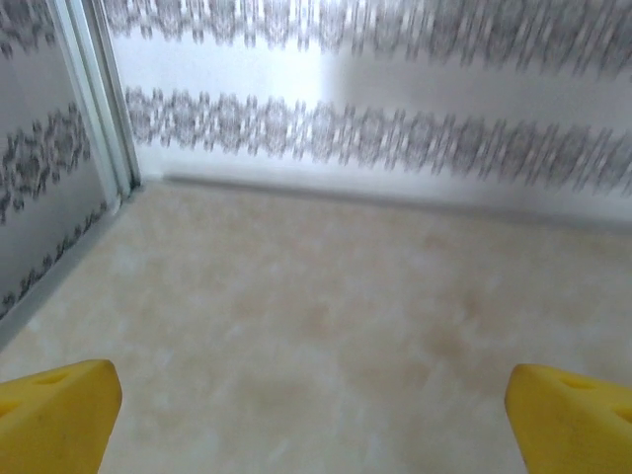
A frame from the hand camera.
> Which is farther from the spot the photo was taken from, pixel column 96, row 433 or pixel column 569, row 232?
Between pixel column 569, row 232 and pixel column 96, row 433, the one that lies farther from the camera is pixel column 569, row 232.
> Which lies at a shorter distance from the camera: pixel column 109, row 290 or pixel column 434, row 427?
Of pixel column 109, row 290 and pixel column 434, row 427, the one in front from the camera's view is pixel column 434, row 427.
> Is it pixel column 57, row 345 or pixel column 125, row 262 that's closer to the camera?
In this photo, of pixel column 57, row 345 and pixel column 125, row 262, the one closer to the camera is pixel column 57, row 345.
